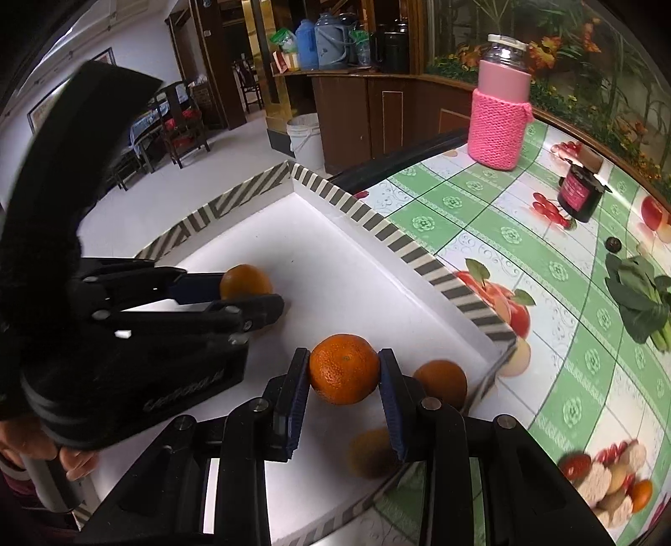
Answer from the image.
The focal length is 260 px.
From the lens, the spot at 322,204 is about 20.5 centimetres away.
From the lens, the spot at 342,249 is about 19.2 centimetres away.
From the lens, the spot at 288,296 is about 17.3 centimetres away.
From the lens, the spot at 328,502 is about 10.2 centimetres away.
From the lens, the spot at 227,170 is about 197.6 centimetres away.
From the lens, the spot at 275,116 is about 173.8 centimetres away.
